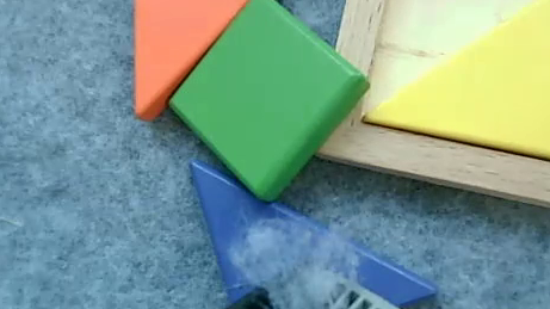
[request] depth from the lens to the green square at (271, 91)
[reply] Roughly 119 mm.
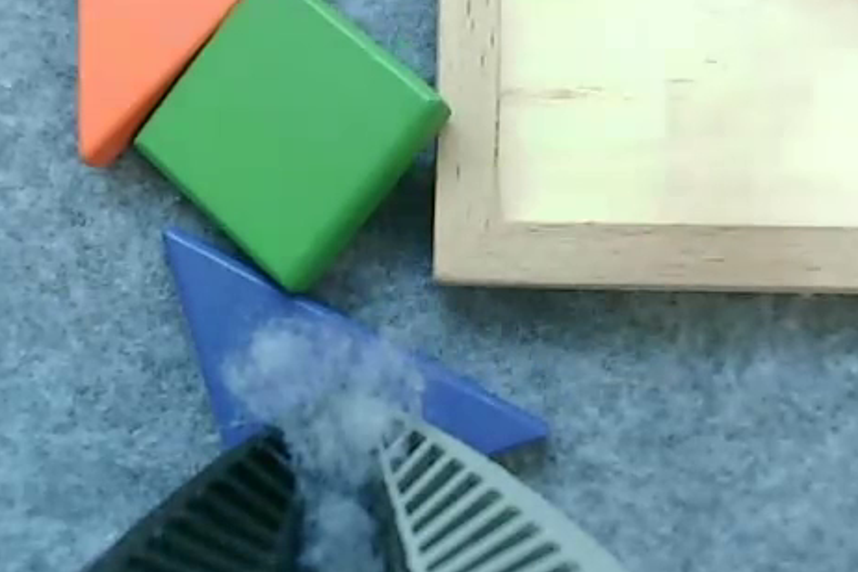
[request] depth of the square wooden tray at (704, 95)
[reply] Roughly 130 mm.
